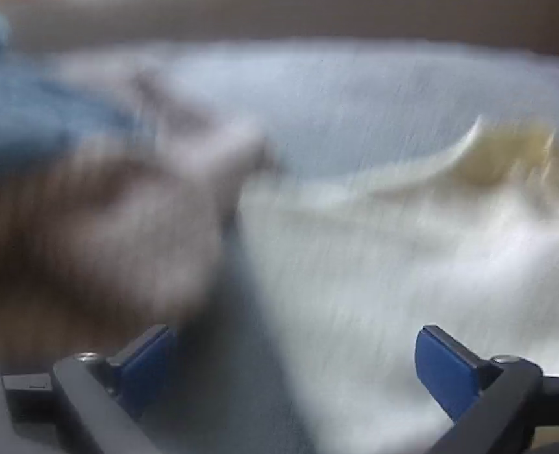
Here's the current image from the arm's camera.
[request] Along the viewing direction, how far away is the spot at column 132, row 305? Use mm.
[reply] 212mm.
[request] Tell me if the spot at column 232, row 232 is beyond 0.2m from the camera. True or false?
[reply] True.
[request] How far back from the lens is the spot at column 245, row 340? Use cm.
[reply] 23.4cm.
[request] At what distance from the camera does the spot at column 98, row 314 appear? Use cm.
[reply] 22.2cm.
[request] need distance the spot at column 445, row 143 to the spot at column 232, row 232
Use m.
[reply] 0.245m.
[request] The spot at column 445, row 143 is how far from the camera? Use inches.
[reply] 17.6in.
